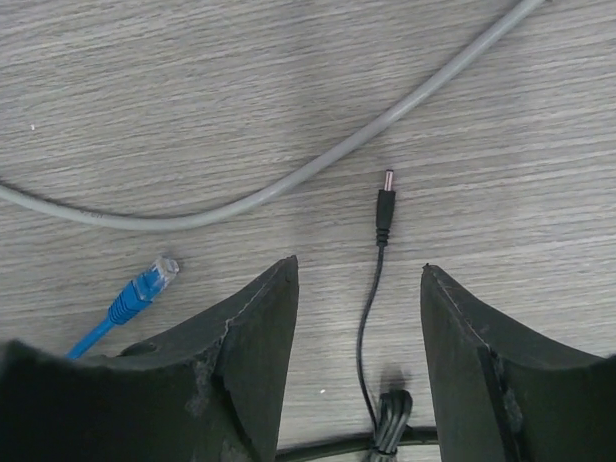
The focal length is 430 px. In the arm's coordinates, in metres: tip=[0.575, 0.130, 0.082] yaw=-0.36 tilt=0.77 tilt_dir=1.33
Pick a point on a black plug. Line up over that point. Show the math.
Black plug: pixel (386, 204)
Going straight down, the gripper lands at: (371, 243)
Gap right in the picture ~ 0.007 m
Gap up in the picture ~ 0.020 m
Picture right, in the arm's axes = (cos(yaw), sin(yaw)) = (cos(-0.36), sin(-0.36)) = (0.936, -0.352)
Picture up, in the arm's axes = (-sin(yaw), cos(yaw)) = (0.352, 0.936)
Move = gap right * picture right + gap up * picture up = 0.007 * (0.936, -0.352) + 0.020 * (0.352, 0.936) = (0.014, 0.016) m
New position = tip + move = (0.575, 0.130) + (0.014, 0.016) = (0.589, 0.146) m
Length of the move = sqrt(0.014**2 + 0.016**2) = 0.021 m
Lined up already (within 0.02 m)? 0.021 >= 0.02, so no
